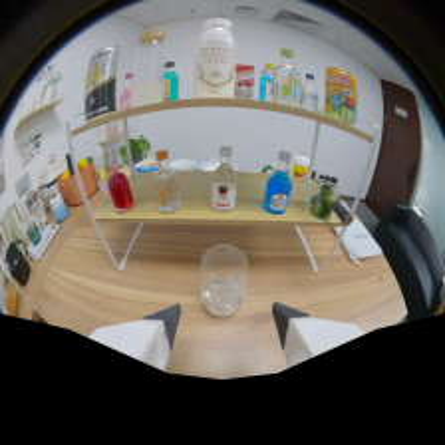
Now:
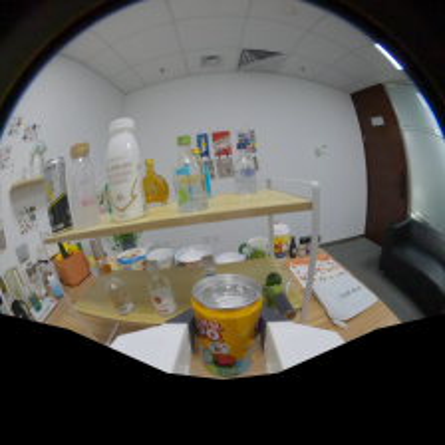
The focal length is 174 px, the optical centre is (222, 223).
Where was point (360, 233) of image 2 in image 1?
[361, 197]
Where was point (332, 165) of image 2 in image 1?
hidden
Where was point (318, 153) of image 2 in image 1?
hidden
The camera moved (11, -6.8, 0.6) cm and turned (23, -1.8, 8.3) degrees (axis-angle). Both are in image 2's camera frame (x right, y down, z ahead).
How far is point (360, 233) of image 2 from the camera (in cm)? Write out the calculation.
Match in image 1: (361, 197)
Lens distortion: too large to triangulate
Estimated depth ≈ 226.2 cm
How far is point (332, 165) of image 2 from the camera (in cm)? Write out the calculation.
Match in image 1: hidden, so can't triangulate
Estimated depth ≈ 196.1 cm
